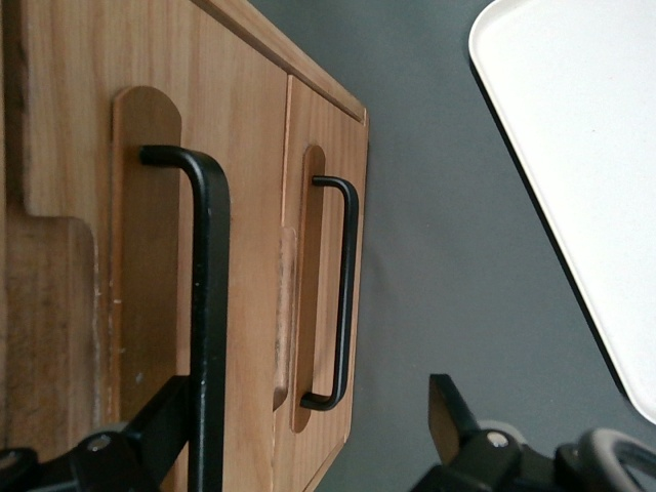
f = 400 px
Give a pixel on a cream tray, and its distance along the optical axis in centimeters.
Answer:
(584, 154), 33 cm
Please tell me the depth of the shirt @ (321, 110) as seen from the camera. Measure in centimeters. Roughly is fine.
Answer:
Not in frame.
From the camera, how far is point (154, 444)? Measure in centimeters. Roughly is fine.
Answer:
11
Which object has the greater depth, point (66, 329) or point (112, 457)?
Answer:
point (66, 329)
